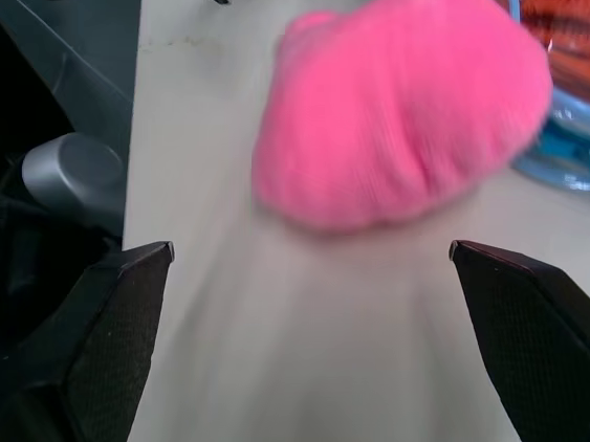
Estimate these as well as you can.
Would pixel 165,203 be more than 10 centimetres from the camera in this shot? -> Yes
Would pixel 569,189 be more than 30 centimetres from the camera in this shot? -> No
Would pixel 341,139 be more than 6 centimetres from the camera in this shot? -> Yes
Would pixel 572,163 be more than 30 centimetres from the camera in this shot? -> No
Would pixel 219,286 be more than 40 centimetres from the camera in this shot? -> No
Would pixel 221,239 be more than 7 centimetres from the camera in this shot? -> Yes
